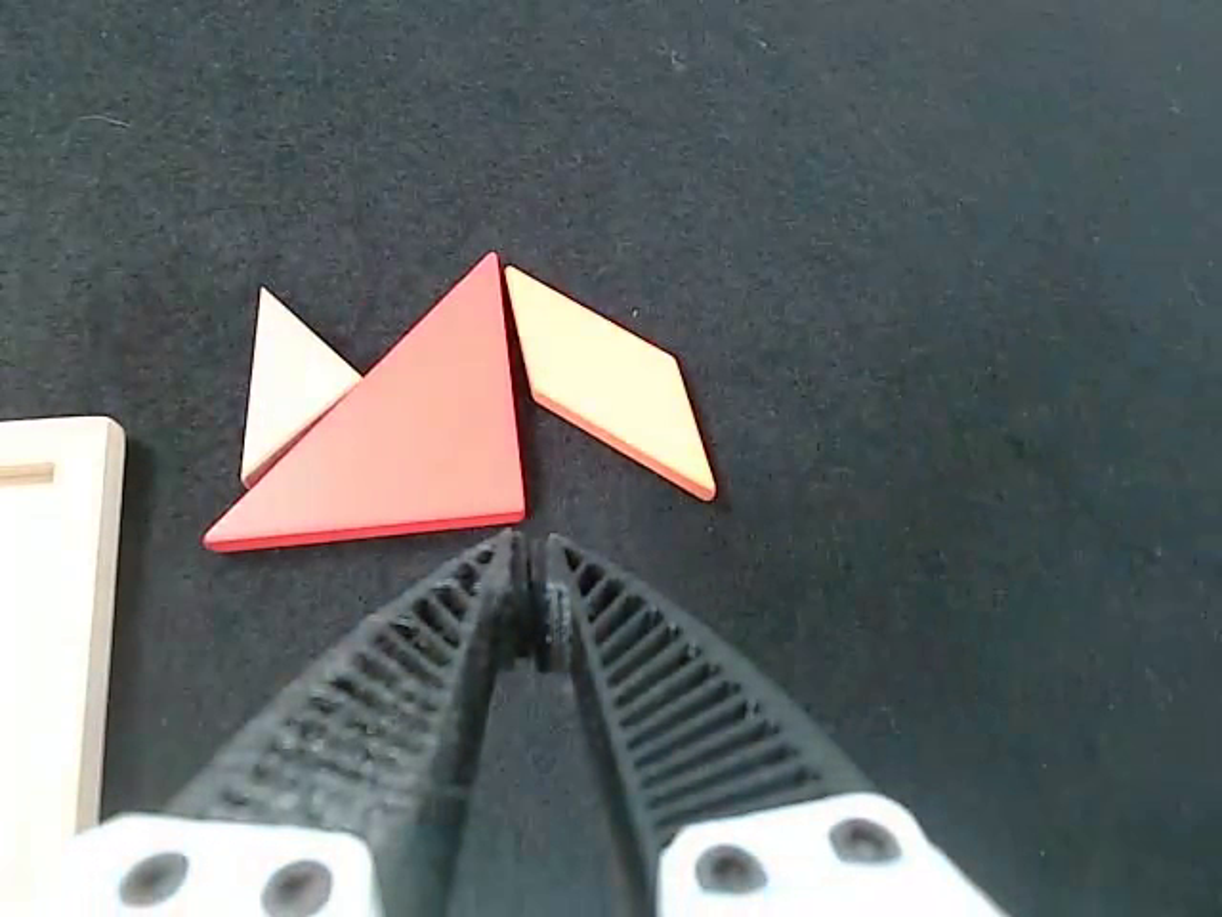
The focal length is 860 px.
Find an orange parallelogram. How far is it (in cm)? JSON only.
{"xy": [613, 392], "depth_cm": 20.7}
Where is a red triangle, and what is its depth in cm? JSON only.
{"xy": [400, 440], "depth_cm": 19.8}
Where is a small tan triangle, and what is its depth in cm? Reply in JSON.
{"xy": [287, 371], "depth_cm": 20.2}
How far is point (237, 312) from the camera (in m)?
0.215
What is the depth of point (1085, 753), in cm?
18.7
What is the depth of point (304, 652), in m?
0.186
